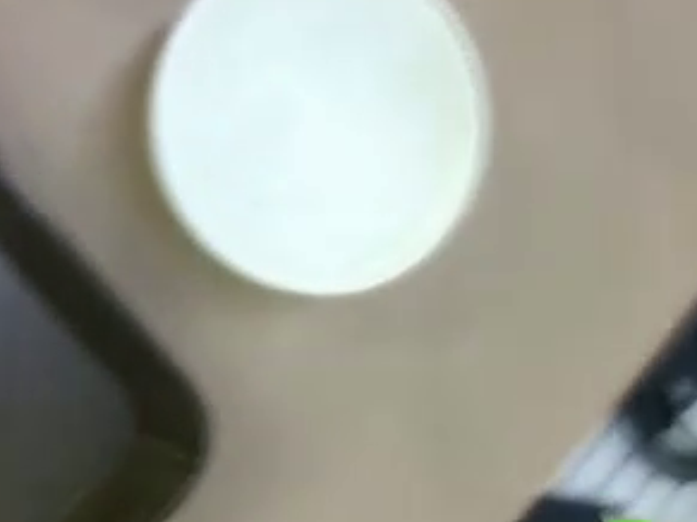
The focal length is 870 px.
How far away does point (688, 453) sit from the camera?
0.652 metres

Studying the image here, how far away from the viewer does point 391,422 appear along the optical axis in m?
0.372

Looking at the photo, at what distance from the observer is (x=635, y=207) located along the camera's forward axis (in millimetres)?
438

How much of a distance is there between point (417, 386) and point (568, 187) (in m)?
0.124

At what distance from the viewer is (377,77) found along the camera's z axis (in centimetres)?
33.7

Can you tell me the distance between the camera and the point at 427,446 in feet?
1.253

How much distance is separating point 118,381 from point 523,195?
0.666 feet

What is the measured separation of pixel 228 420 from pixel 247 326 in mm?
37

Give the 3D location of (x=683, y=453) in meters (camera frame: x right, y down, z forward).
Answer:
(0.269, 0.155, 0.652)

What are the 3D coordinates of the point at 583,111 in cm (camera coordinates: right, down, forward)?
(11.6, -7.3, 41.5)

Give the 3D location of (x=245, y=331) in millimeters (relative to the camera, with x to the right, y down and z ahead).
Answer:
(-39, 27, 332)

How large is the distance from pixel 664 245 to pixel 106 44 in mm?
308

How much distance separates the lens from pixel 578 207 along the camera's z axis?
417 mm

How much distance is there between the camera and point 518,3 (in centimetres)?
39.1

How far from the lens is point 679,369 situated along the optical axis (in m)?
0.623

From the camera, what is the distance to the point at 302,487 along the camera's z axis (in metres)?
0.352
